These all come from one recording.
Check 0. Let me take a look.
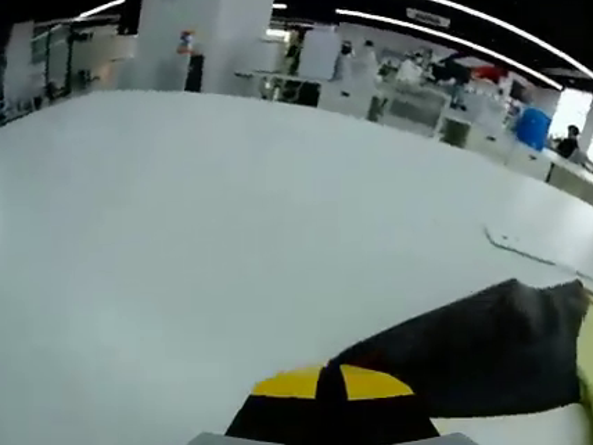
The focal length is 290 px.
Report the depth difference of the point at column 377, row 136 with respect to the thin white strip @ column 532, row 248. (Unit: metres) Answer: 0.39
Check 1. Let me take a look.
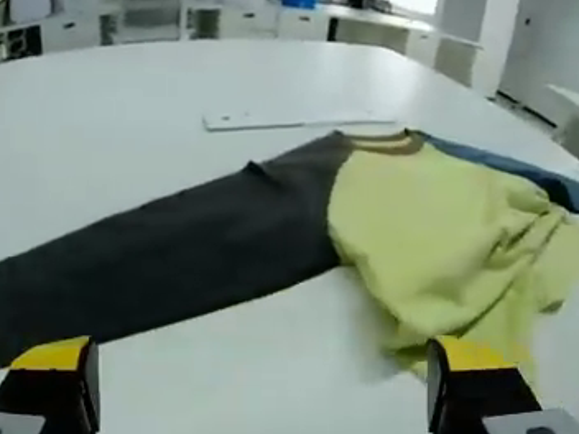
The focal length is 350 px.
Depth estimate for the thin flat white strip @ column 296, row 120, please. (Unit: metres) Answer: 0.46
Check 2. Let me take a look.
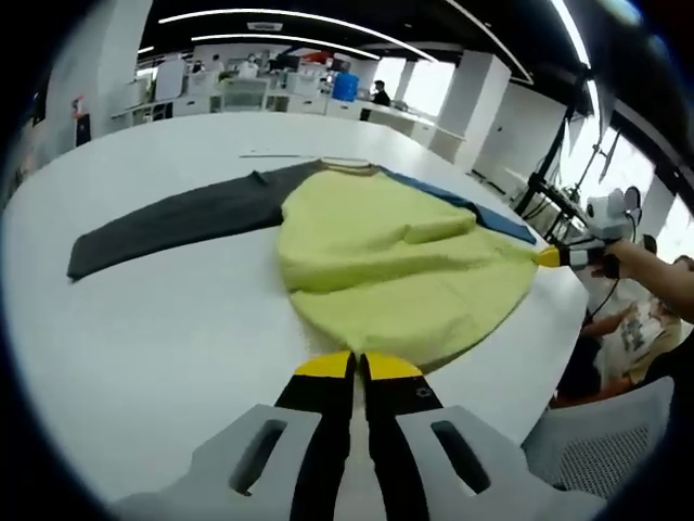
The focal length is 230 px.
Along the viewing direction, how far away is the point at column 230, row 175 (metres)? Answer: 0.32
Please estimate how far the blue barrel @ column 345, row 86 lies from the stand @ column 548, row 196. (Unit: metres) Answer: 2.38
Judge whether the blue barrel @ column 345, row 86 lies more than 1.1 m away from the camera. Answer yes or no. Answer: yes
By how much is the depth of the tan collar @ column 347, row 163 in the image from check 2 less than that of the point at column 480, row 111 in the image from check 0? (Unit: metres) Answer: 1.35
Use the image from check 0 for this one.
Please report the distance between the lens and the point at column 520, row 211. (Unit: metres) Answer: 0.46
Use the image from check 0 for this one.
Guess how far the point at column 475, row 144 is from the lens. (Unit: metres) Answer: 1.91
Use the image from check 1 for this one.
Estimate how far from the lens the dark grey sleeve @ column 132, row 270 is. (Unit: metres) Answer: 0.22
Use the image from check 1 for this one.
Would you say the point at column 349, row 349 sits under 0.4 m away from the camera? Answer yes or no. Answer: yes
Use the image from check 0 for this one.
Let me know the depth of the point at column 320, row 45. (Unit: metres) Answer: 2.00
